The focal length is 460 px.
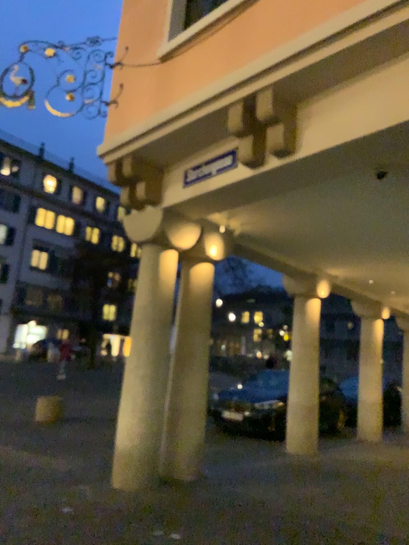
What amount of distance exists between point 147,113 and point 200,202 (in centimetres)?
109

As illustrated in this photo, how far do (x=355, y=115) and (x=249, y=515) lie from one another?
3.50 meters

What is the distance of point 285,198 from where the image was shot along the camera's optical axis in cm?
452

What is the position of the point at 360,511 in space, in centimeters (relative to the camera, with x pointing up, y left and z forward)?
(-233, -149, 440)

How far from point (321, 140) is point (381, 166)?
2.00 feet

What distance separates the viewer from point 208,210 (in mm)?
4930

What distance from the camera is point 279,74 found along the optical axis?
3.42 m

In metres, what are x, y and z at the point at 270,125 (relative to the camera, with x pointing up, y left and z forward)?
(1.14, -0.54, 3.71)

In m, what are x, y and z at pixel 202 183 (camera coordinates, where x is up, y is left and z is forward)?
(0.83, 0.01, 4.60)

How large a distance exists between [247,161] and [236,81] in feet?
2.15

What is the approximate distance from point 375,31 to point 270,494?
428cm

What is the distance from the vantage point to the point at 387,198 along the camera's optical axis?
4484mm

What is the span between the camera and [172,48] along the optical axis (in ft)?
15.6

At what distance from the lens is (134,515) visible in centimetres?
396

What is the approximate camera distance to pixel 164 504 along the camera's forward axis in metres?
4.34

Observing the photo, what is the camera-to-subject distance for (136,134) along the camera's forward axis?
15.8 feet

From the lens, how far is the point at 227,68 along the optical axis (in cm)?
390
